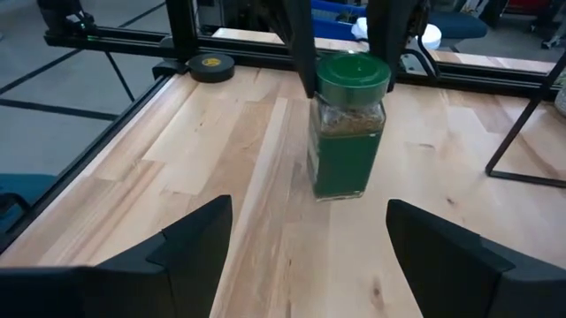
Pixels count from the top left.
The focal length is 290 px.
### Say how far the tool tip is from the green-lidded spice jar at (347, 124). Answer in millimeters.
Looks like 84 mm.

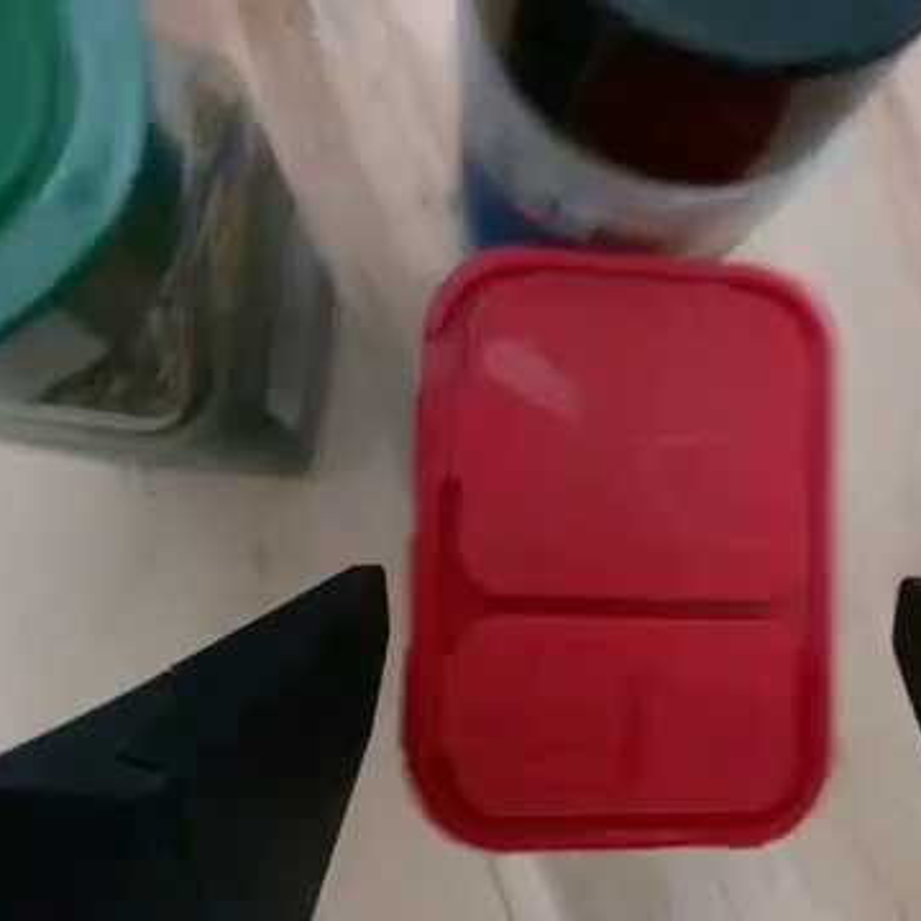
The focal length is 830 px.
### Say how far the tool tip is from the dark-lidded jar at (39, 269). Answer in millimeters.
Looks like 77 mm.

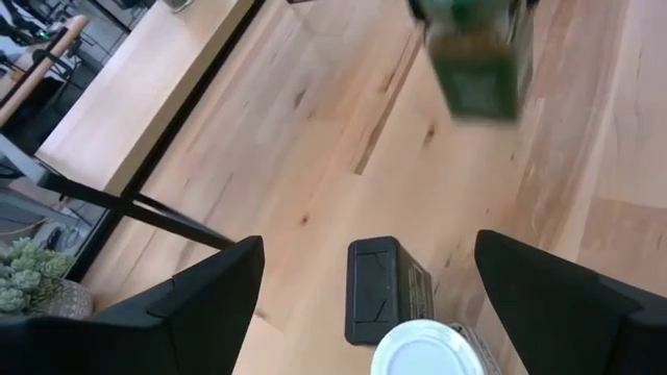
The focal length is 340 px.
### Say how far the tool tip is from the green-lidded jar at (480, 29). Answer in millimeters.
Looks like 107 mm.

